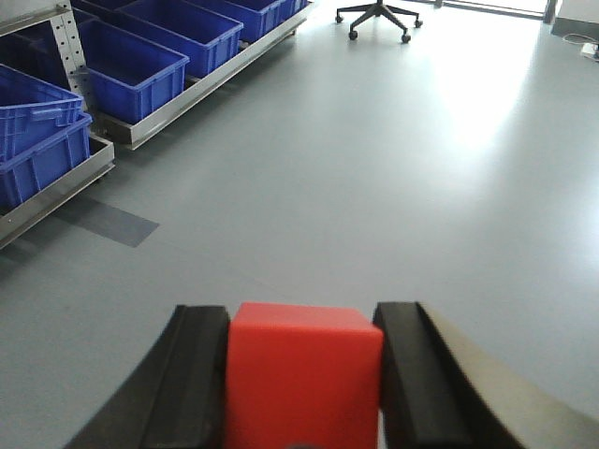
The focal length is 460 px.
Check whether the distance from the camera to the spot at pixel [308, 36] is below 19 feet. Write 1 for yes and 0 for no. 1
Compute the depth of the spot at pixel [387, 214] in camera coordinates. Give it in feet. about 5.7 feet
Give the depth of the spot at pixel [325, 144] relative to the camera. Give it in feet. about 6.9 feet
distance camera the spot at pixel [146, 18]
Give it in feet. about 7.4 feet
